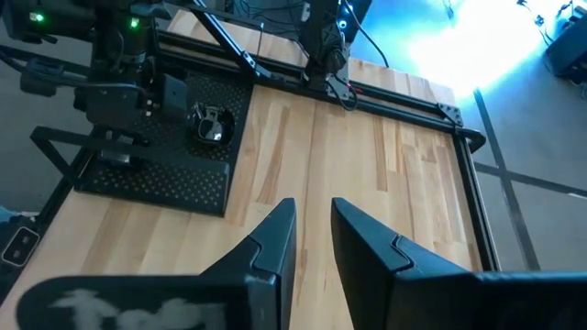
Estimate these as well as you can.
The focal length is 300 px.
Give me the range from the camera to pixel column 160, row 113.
It's 41.0 cm away.
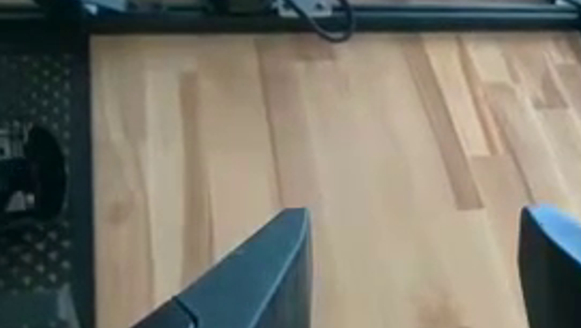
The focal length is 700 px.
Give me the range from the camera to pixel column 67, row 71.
It's 59.3 cm away.
